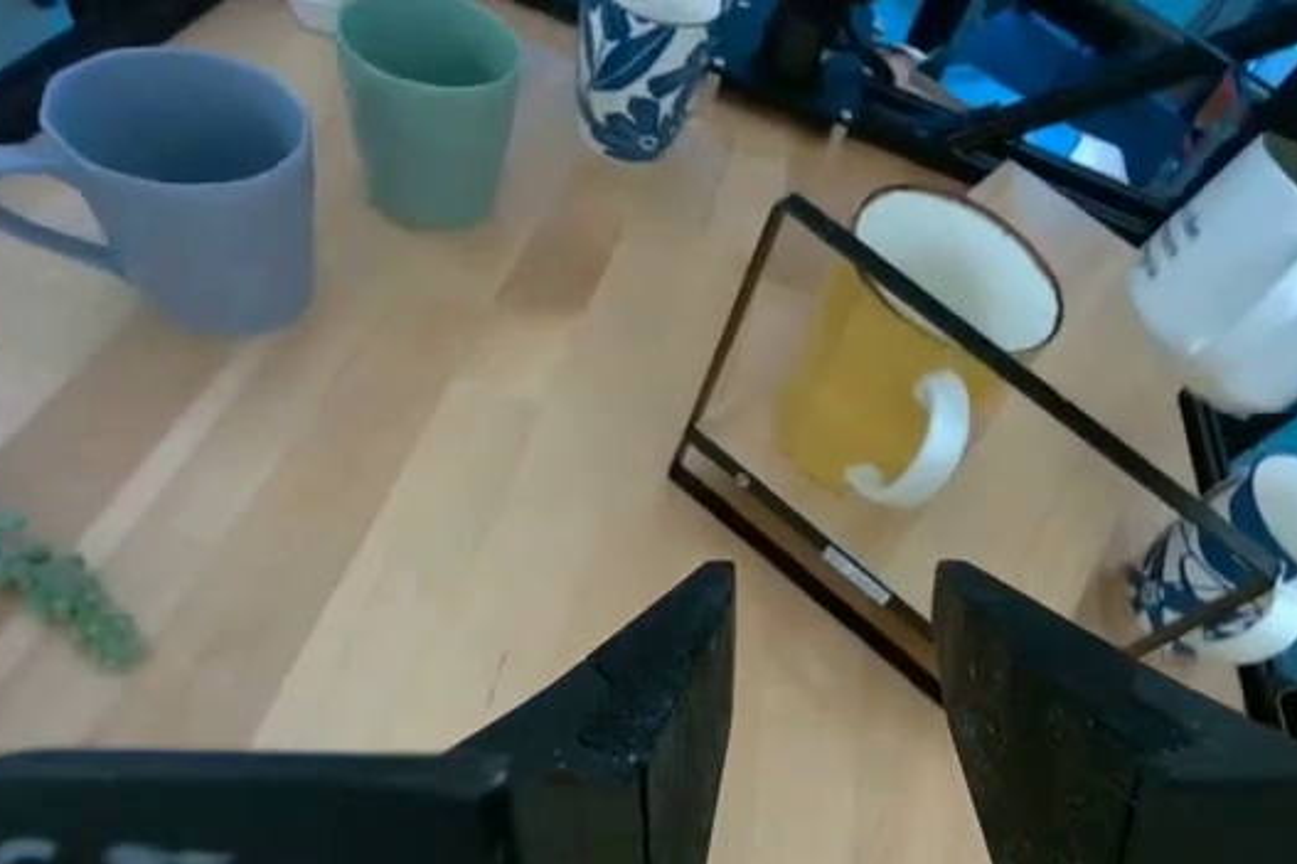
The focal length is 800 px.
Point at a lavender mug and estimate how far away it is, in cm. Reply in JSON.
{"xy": [178, 144], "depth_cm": 34.6}
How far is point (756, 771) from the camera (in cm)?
34.0
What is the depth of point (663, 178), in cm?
55.2
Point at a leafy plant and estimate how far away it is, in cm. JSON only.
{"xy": [38, 574], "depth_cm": 28.8}
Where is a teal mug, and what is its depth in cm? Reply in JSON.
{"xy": [431, 50], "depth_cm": 42.8}
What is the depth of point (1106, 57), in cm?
93.1
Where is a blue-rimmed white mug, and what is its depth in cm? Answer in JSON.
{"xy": [643, 52], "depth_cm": 47.4}
